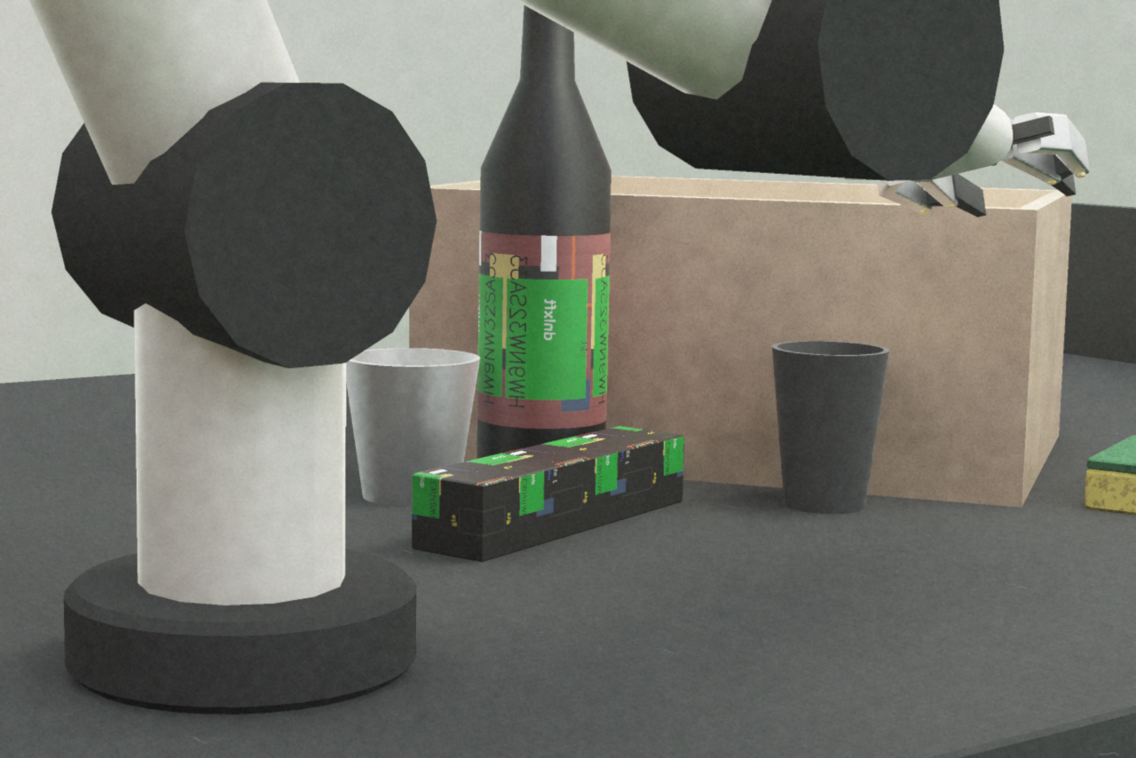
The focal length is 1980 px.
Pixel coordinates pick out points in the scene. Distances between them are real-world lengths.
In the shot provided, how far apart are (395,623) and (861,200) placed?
71.5 cm

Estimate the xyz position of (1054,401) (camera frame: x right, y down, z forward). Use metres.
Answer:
(0.325, 0.015, 1.324)

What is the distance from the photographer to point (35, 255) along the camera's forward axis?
536.6 cm

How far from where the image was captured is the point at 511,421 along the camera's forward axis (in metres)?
1.13

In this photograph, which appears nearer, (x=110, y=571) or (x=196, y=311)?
(x=196, y=311)

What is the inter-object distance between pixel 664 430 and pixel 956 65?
44.4 centimetres

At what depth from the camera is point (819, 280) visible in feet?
3.79

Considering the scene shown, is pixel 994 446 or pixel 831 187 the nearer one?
pixel 994 446

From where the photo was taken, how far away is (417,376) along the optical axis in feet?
3.56

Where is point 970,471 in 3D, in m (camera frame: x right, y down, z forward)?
(0.232, 0.053, 1.141)

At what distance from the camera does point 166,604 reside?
2.467 feet

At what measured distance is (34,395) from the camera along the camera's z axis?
1.47 metres

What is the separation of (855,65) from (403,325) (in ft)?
13.04

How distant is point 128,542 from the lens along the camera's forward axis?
39.57 inches

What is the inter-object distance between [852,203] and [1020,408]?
0.496 ft

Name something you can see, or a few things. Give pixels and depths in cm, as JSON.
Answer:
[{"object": "cup", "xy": [827, 422], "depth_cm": 109.3}]

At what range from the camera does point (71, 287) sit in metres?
5.30
